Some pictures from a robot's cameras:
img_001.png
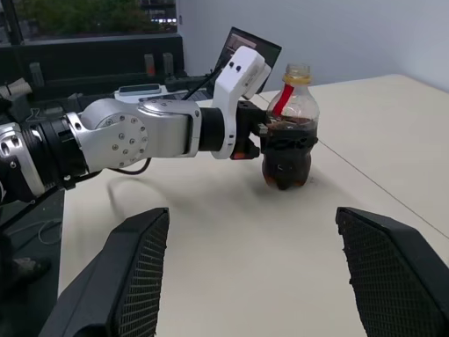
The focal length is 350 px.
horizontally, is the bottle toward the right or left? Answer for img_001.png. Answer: Right.
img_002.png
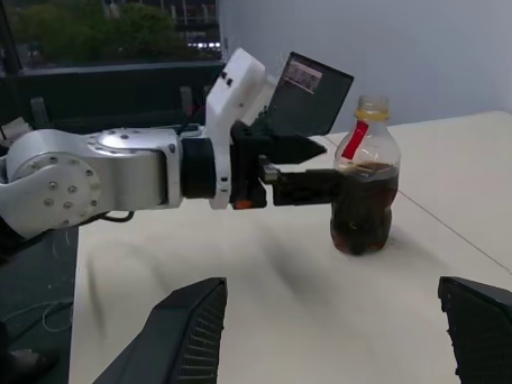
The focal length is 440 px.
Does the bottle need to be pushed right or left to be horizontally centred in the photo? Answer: Left.
